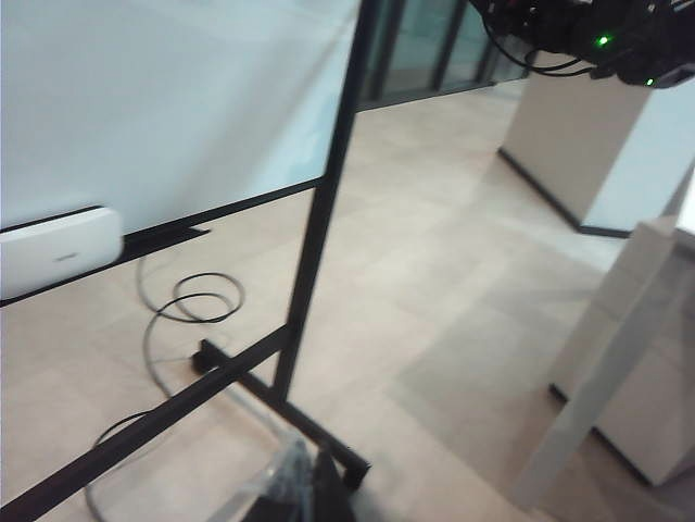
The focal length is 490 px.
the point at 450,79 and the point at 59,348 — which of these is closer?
the point at 59,348

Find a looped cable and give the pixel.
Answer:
(197,306)

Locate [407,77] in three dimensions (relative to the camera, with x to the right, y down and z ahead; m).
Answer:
(0.394, -1.432, 3.838)

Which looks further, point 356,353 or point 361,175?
point 361,175

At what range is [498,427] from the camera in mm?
1384

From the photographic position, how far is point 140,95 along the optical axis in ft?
1.623

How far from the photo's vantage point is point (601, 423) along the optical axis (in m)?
1.434

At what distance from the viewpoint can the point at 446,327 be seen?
1720 mm

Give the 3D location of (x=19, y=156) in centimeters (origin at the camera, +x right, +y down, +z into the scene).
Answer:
(-29.1, -9.2, 42.6)

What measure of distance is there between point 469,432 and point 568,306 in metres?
0.930

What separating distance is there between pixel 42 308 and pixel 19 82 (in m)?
1.177

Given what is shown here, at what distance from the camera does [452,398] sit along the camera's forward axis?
143.8 cm

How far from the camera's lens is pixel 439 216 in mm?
2480

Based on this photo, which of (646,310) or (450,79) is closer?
(646,310)

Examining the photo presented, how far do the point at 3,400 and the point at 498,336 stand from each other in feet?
4.743

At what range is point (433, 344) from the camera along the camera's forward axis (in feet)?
5.341

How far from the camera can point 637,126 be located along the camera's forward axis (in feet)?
7.929

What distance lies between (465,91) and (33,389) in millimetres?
4805
